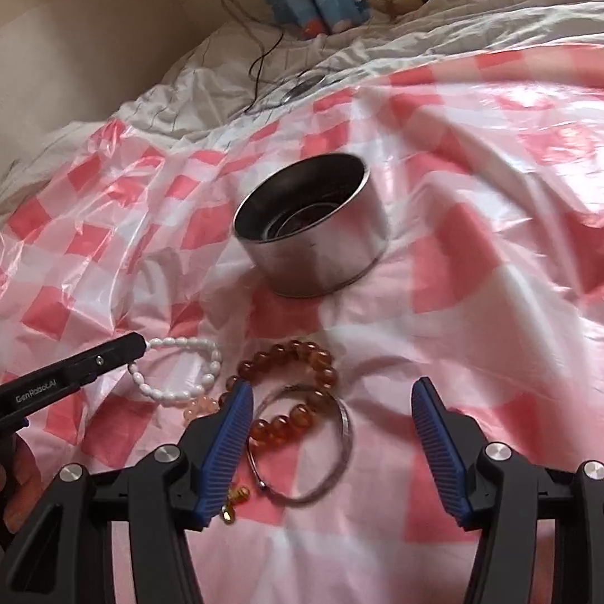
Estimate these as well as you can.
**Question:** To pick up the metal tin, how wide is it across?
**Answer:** 3.3 inches or so.

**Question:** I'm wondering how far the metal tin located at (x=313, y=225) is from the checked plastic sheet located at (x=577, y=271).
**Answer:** That's roughly 5.6 inches.

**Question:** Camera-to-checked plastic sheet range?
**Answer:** The checked plastic sheet sits about 5.6 inches away.

